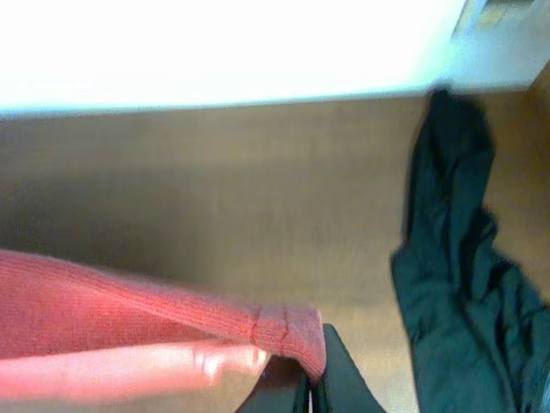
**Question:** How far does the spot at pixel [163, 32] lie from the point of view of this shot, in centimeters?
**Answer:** The camera is 61.6 centimeters from the spot at pixel [163, 32].

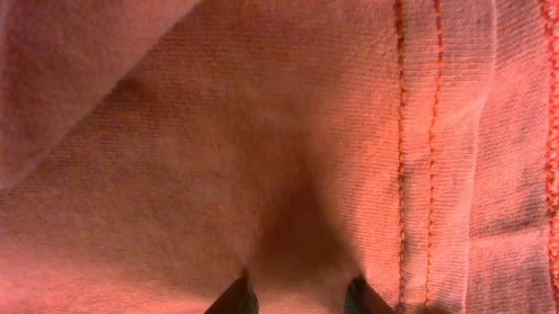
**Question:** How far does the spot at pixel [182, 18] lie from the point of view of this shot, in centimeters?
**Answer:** The camera is 7.5 centimeters from the spot at pixel [182, 18].

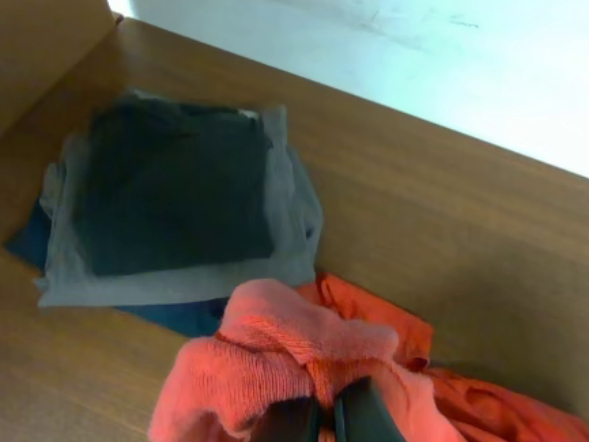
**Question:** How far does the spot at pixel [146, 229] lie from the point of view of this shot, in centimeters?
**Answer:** The camera is 43.6 centimeters from the spot at pixel [146, 229].

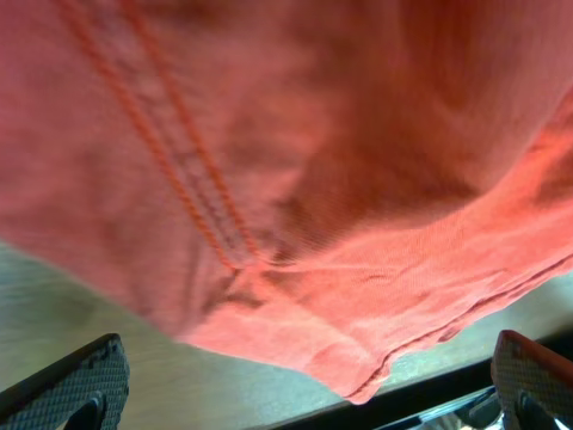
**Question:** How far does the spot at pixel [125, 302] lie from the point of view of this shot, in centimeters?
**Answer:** The camera is 9.9 centimeters from the spot at pixel [125, 302].

